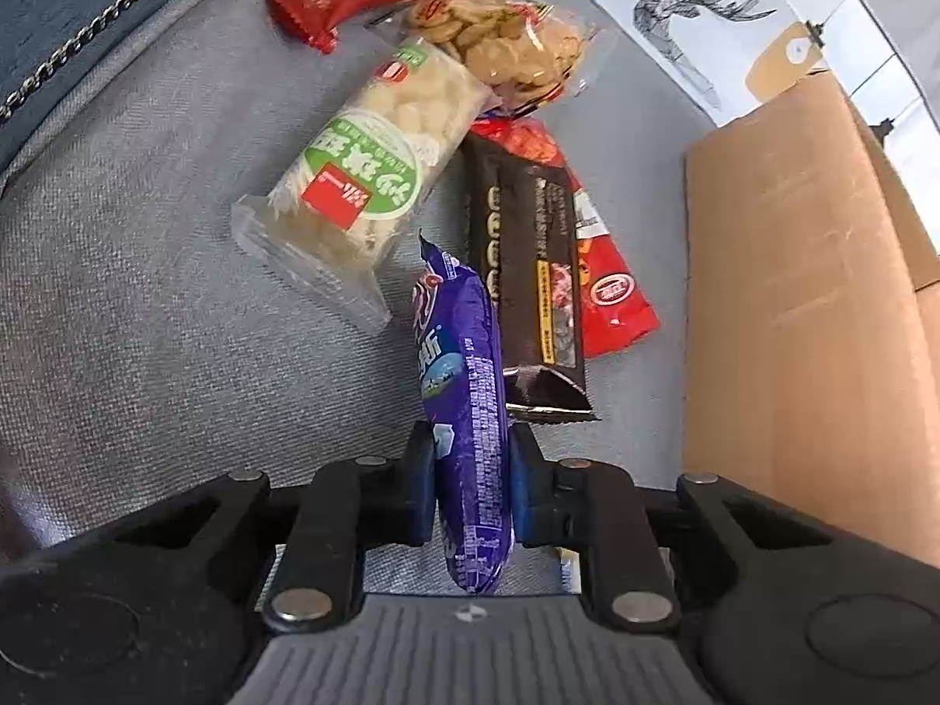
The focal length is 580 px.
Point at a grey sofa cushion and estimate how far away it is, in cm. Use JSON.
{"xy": [103, 322], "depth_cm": 13.3}
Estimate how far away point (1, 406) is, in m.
0.106
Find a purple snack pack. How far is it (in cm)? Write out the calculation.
Pixel: (464, 400)
Opposite edges: (425, 417), (506, 409)
Size in the image = sqrt((506 - 425)**2 + (417 - 409)**2) = 81 px
Physical size ~ 2.0 cm
Distance from the camera = focal length * physical size / size in the image = 580 * 2.0 / 81 = 14.3 cm
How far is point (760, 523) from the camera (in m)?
0.078
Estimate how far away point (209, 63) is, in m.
0.180
